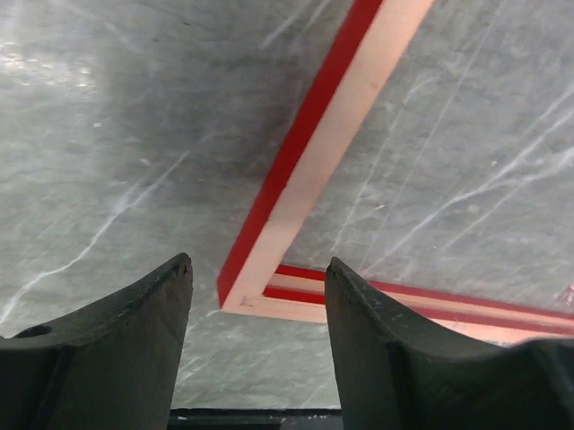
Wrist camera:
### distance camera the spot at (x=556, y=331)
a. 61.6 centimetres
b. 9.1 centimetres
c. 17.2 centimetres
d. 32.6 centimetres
d. 32.6 centimetres

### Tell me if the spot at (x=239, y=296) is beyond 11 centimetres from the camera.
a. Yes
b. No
a. Yes

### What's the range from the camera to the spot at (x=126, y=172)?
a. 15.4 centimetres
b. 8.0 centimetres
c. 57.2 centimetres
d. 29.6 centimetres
a. 15.4 centimetres

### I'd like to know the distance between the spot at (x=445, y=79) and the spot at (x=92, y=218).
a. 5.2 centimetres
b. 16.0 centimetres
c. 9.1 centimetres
b. 16.0 centimetres

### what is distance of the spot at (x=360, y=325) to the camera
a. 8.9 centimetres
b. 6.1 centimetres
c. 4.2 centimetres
a. 8.9 centimetres

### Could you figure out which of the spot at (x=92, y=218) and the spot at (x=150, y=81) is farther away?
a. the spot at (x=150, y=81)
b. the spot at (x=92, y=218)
b. the spot at (x=92, y=218)

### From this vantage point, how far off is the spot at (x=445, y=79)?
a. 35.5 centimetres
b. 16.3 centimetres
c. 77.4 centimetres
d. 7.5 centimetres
b. 16.3 centimetres

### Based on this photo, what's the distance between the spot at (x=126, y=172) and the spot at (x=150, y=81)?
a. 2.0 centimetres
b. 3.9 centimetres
b. 3.9 centimetres

